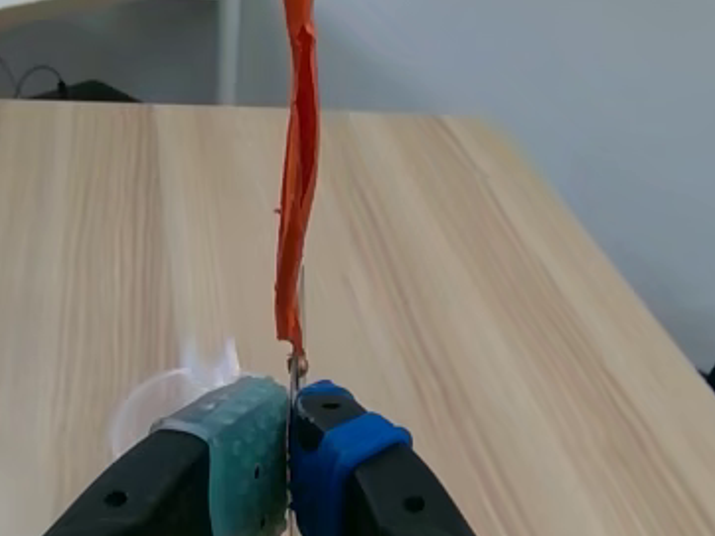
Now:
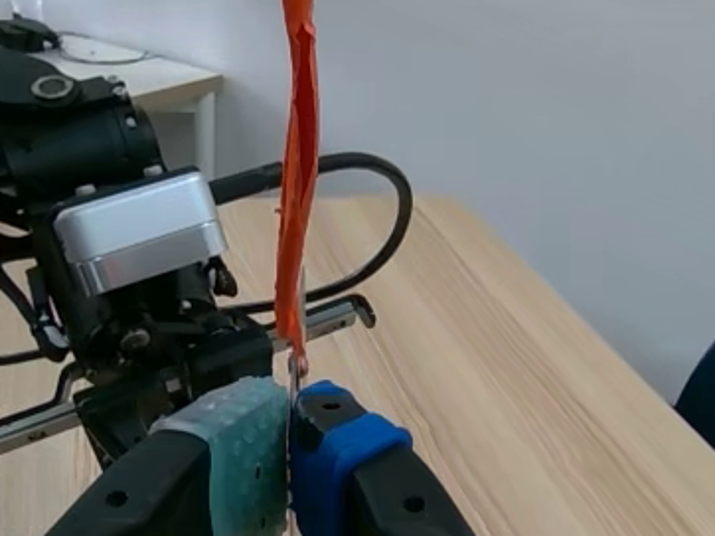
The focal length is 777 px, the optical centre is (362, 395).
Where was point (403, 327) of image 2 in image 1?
[424, 269]
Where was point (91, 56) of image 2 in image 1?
out of view
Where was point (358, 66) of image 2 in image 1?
out of view
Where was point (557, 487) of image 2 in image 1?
[576, 470]
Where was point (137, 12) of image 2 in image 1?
out of view
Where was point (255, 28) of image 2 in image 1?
out of view
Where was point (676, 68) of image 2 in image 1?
out of view
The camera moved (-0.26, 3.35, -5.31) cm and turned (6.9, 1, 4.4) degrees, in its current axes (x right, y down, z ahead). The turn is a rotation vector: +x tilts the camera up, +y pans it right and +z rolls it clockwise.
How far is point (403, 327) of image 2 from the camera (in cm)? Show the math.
Match in image 1: (424, 269)
Lens distortion: small
With the camera's turn undone = (424, 269) rotated by (-6.9, -1, -4.4) degrees = (404, 360)
Disparity in y = 360 - 327 = 33 px
Pixels from centre = 360 - 395 = -35 px
Depth = (focal length * move down - pixels from centre * move ahead) / disparity = (777 * 3.35 - (-35) * (-5.31)) / 33 = (2602.95 - 185.85) / 33 = 2417.1 / 33 = 73.2 cm
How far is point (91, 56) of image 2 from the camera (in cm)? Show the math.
Match in image 1: out of view, so can't triangulate
Depth by eye: about 138.1 cm
